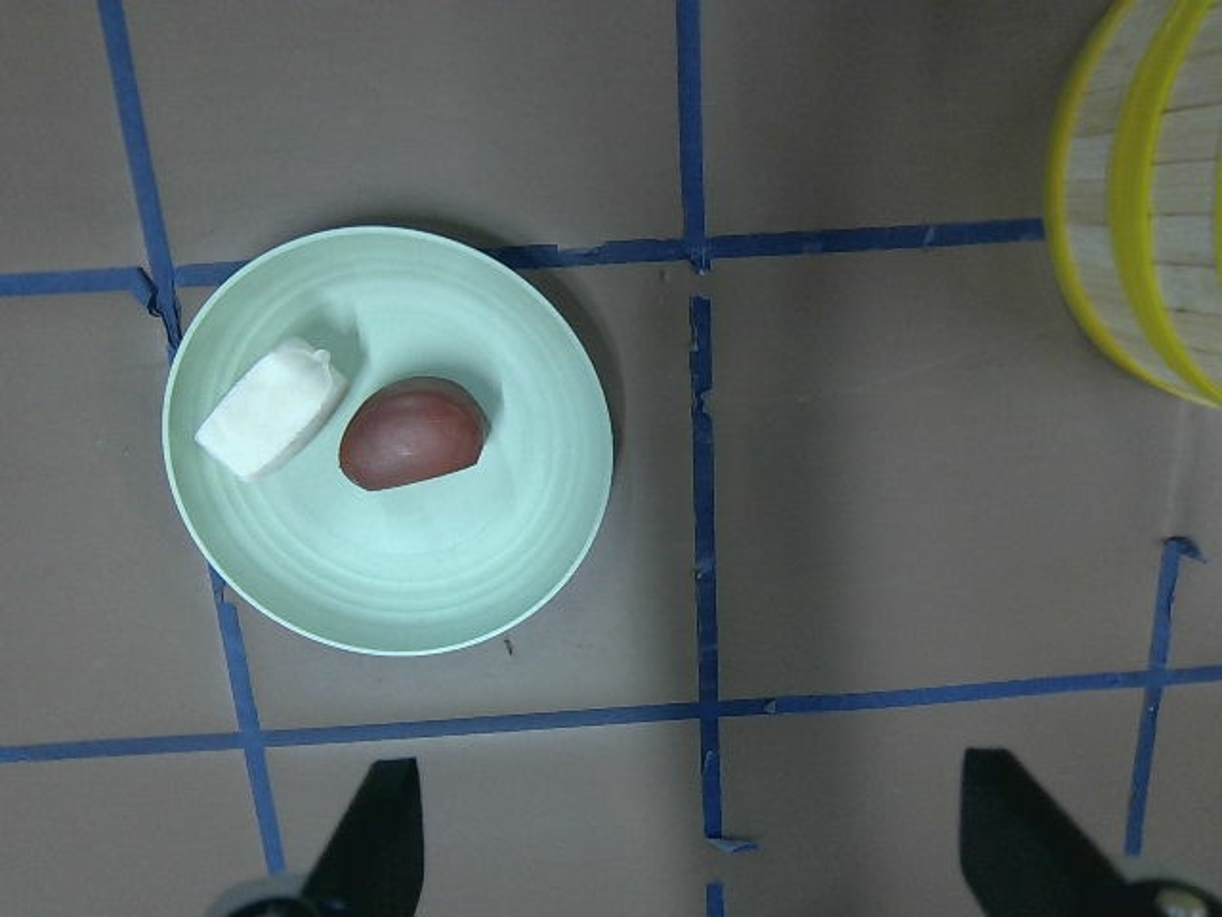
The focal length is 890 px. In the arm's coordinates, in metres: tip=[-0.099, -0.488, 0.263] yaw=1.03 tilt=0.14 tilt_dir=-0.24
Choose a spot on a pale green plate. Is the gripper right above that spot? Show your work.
Pale green plate: at (430, 564)
Where the gripper would land: (621, 442)
Offset right in the image ≈ -0.096 m
Offset up in the image ≈ -0.058 m
Image right, in the arm's axes = (cos(yaw), sin(yaw)) = (cos(1.03), sin(1.03)) = (0.515, 0.857)
Image up, in the arm's axes = (-sin(yaw), cos(yaw)) = (-0.857, 0.515)
Move = offset right × image right + offset up × image up = -0.096 × (0.515, 0.857) + (-0.058) × (-0.857, 0.515) = (0.000, -0.112) m
New position = tip + move = (-0.099, -0.488) + (0.000, -0.112) = (-0.099, -0.600) m
Length of the move = √(0.000² + (-0.112)²) = 0.112 m
Lined up (within 0.02 m)? 0.112 ≥ 0.02, so no
